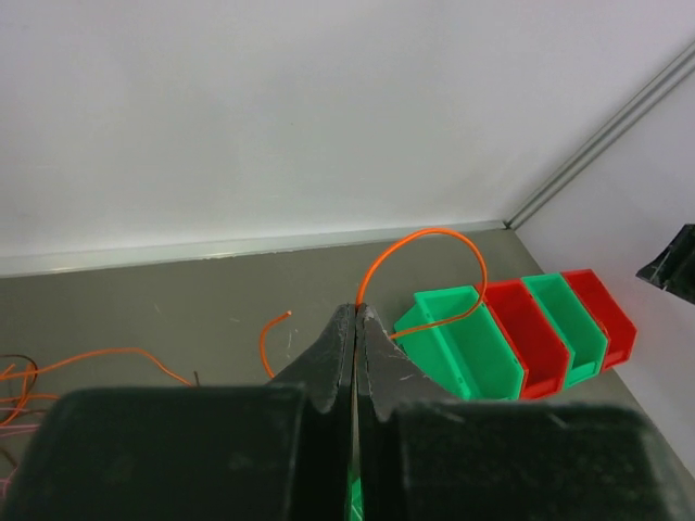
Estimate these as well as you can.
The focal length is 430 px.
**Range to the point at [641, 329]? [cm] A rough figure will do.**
about 82 cm

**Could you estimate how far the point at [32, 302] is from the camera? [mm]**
about 422 mm

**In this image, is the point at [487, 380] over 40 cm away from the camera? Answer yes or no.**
yes

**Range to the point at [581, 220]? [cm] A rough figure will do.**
about 88 cm

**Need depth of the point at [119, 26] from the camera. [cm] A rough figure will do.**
about 32 cm

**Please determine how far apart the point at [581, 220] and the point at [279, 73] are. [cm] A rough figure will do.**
about 73 cm

